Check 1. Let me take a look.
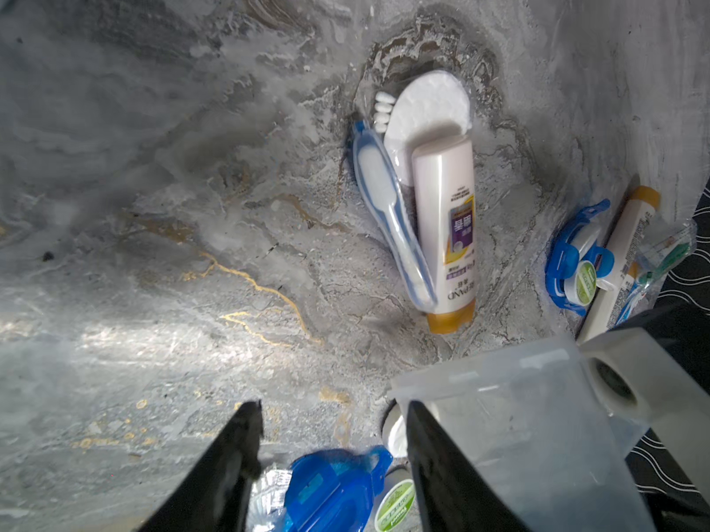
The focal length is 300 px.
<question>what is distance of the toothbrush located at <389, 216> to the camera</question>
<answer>About 17 cm.</answer>
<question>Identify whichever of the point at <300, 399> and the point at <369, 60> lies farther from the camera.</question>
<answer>The point at <300, 399>.</answer>
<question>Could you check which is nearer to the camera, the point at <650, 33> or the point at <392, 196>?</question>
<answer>The point at <392, 196>.</answer>
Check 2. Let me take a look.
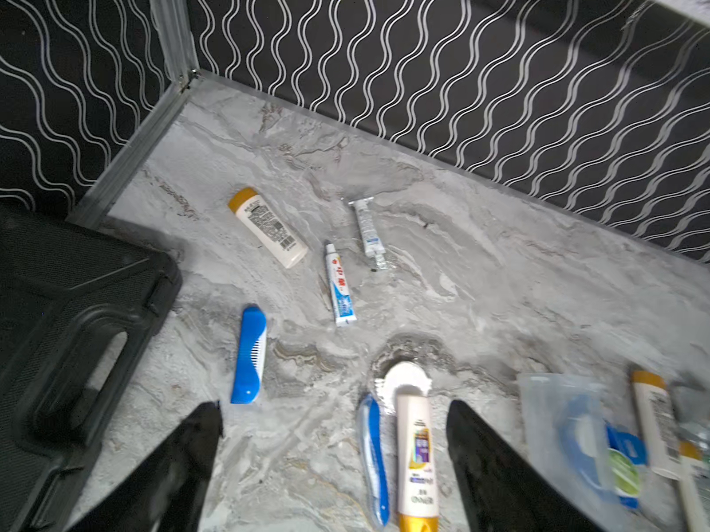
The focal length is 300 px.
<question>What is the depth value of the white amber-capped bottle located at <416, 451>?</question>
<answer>About 33 cm.</answer>
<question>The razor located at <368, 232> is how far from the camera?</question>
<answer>About 43 cm.</answer>
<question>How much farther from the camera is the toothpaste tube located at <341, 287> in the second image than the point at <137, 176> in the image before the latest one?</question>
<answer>29 cm.</answer>
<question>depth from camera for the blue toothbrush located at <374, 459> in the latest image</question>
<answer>About 33 cm.</answer>
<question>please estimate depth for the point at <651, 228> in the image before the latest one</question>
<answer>About 43 cm.</answer>
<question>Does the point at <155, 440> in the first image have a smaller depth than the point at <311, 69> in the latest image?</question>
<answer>Yes.</answer>
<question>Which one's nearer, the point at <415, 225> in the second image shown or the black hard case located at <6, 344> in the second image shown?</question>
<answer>The black hard case located at <6, 344> in the second image shown.</answer>
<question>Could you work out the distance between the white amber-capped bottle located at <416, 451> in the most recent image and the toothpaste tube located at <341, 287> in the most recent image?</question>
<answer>About 19 cm.</answer>
